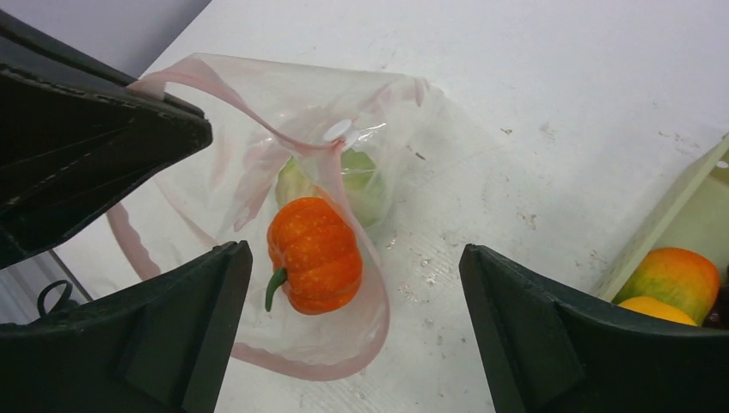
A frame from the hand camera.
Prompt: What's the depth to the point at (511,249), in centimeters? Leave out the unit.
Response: 35

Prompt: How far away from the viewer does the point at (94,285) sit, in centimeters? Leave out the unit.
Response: 42

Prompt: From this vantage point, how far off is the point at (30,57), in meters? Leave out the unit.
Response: 0.10

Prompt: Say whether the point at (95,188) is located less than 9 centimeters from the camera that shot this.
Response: No.

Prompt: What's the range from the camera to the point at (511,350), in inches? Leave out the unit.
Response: 4

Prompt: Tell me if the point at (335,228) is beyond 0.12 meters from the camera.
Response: Yes.

